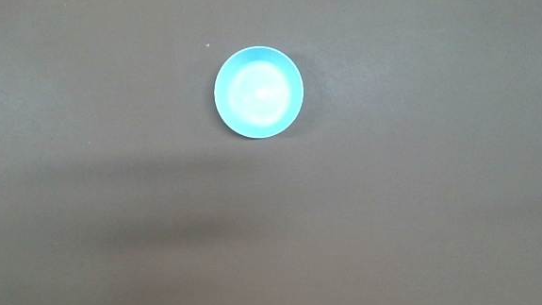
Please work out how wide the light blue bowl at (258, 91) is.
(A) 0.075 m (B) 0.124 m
(B)
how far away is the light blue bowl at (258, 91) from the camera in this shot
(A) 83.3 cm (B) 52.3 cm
(B)
